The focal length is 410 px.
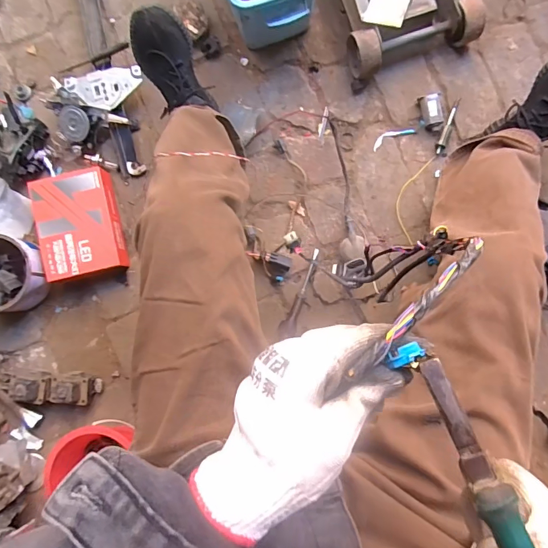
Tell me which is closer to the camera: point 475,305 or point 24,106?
point 475,305

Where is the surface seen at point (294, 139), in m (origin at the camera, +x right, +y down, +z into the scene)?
(0.043, -0.283, 0.873)

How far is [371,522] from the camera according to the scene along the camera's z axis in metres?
0.393

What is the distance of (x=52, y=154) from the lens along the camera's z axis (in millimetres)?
905

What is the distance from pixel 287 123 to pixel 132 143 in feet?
1.107

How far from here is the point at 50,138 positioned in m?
0.895

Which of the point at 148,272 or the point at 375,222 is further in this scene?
the point at 375,222

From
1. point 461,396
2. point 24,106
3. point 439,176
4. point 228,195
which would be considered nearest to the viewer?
point 461,396

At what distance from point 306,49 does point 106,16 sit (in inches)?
17.54

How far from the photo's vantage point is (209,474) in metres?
0.253

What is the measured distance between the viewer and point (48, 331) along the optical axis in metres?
0.879

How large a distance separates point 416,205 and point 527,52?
1.284ft

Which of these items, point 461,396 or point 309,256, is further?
point 309,256

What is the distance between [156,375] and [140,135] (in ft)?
2.069

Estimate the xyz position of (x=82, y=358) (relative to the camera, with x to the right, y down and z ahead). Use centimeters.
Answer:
(-40.8, 17.9, 88.2)

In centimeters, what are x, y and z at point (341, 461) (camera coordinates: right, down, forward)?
(3.7, 10.4, 22.9)

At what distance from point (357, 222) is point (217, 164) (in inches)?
13.22

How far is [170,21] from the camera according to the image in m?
0.702

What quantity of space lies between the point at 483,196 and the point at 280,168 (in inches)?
16.14

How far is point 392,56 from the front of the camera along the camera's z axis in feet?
2.845

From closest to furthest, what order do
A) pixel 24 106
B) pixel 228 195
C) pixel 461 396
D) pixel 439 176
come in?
pixel 461 396 < pixel 228 195 < pixel 439 176 < pixel 24 106

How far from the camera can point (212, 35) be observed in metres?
0.894

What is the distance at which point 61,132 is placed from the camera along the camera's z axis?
88.8 centimetres
